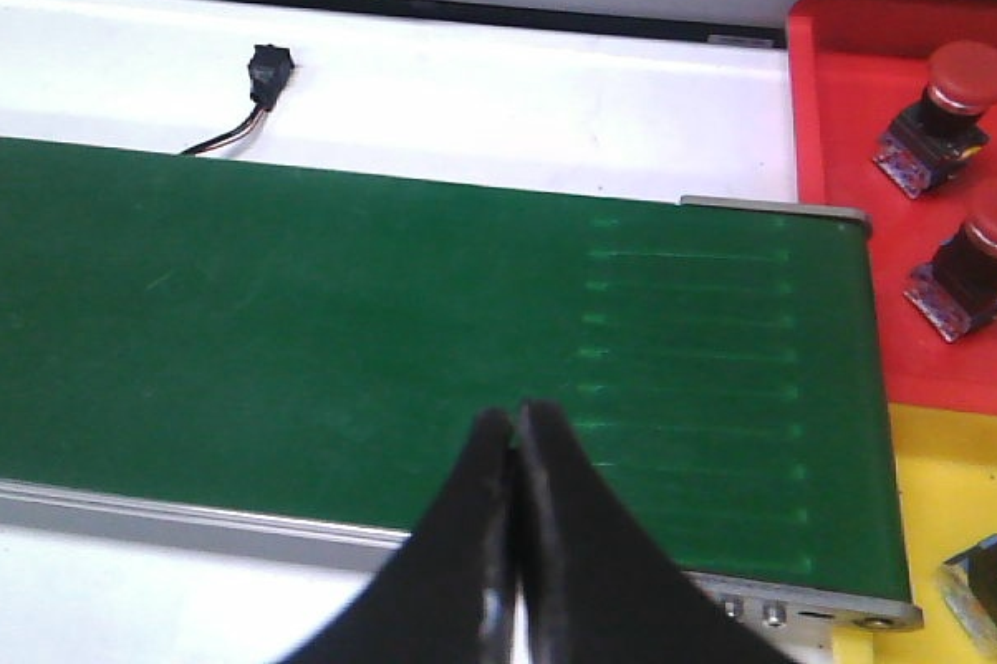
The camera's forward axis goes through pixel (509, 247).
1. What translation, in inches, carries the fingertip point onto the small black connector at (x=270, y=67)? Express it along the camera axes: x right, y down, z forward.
[-5.5, -5.3, 13.9]
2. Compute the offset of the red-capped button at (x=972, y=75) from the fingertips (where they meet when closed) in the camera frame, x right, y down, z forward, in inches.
[8.0, -4.3, 9.8]
